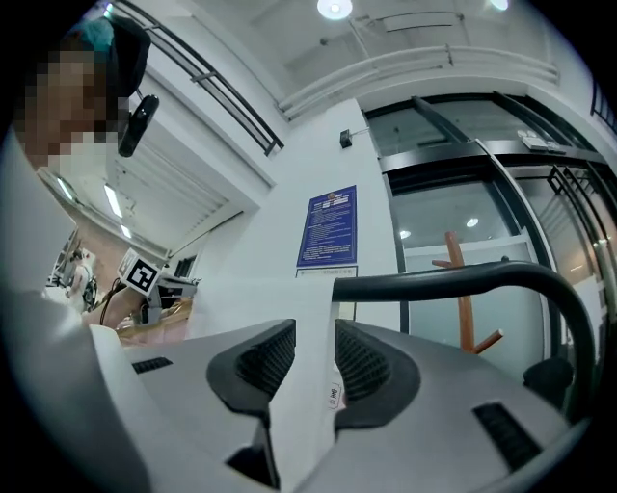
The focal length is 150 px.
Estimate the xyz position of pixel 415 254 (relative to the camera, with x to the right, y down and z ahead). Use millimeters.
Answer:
(614, 37, 773)

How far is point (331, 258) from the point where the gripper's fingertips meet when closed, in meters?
0.526

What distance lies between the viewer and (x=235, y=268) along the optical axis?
1.063 m

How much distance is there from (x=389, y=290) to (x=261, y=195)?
1436 mm

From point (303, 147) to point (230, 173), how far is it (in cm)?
89.4

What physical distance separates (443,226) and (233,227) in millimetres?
1877

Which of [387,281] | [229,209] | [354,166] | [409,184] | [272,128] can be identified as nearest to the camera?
[387,281]

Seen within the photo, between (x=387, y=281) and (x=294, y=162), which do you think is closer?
(x=387, y=281)

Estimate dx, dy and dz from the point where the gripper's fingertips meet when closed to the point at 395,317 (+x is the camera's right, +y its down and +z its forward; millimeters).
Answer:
(272, 167, 299)

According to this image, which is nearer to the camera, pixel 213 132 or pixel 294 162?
pixel 213 132

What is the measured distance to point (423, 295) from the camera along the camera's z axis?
0.098 meters

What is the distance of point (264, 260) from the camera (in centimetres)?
89.0

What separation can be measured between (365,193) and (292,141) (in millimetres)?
1885

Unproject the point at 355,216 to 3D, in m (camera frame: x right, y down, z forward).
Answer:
(0.199, -0.151, 0.658)

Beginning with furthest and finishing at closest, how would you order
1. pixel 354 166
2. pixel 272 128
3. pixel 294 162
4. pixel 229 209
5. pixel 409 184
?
pixel 272 128
pixel 229 209
pixel 294 162
pixel 409 184
pixel 354 166

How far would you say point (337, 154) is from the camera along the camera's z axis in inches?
39.39

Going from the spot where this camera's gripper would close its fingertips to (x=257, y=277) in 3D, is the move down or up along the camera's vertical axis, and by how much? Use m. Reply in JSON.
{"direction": "down", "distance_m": 0.126}

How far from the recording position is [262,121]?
1.608m

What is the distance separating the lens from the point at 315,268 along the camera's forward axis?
2.123 feet

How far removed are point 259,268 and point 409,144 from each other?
6.516 feet

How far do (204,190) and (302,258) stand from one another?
67.40 inches

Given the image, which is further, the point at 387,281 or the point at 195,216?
the point at 195,216

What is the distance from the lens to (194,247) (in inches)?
105.54

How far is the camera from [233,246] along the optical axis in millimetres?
1267

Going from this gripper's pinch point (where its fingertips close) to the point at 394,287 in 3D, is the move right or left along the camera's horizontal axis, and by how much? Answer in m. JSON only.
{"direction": "right", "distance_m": 0.077}

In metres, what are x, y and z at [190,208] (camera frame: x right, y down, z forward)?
(-1.935, -0.636, 1.873)

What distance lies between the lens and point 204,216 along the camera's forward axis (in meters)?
2.052
